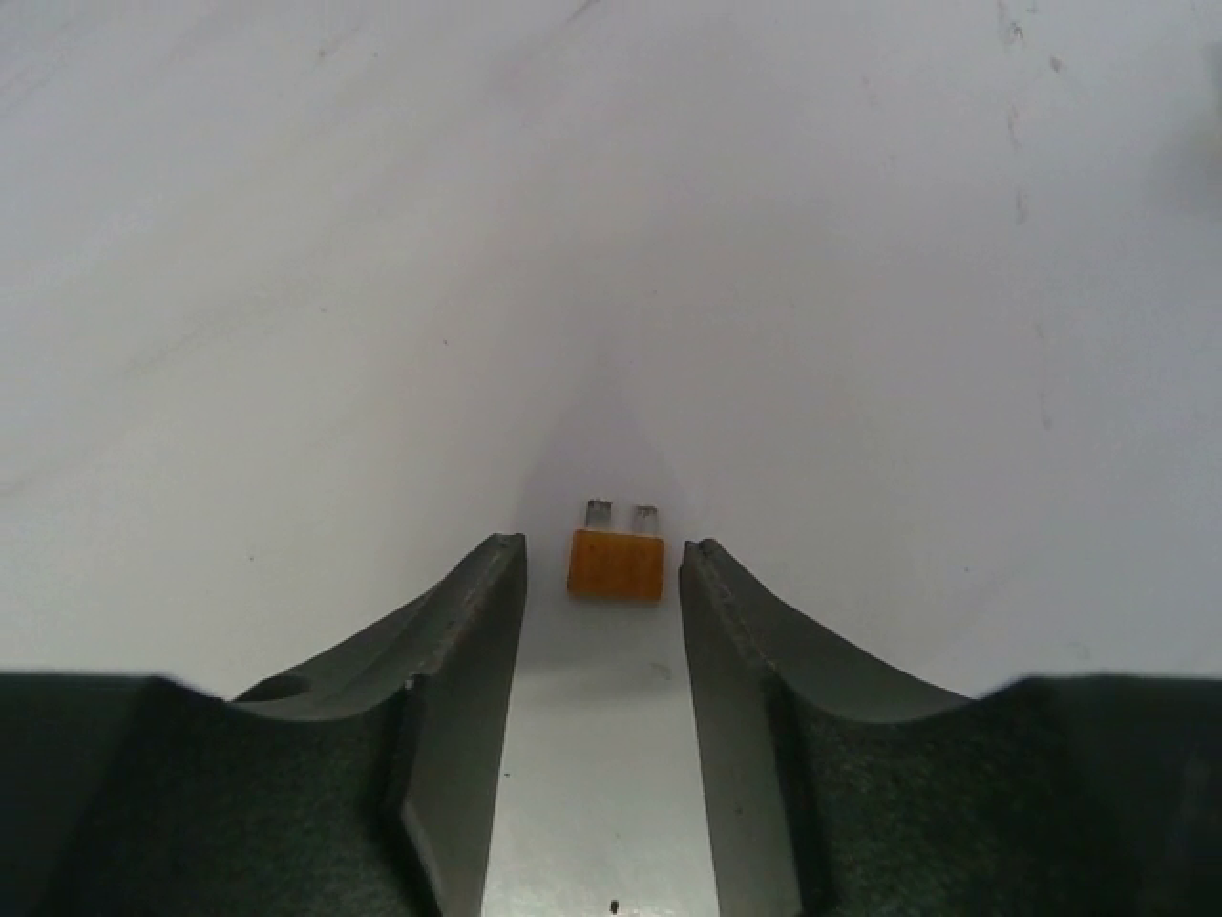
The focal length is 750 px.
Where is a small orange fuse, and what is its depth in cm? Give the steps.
Pixel: (613, 564)
Edges: (572, 547), (663, 555)
Apparent size = √((663 − 572)² + (555 − 547)²) = 91 px
Real size ≈ 1.8 cm
Distance from the camera = focal length × real size / apparent size = 750 × 1.8 / 91 = 14.8 cm
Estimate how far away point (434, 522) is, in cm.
15.1
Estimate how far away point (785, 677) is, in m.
0.08
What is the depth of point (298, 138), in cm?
15.0
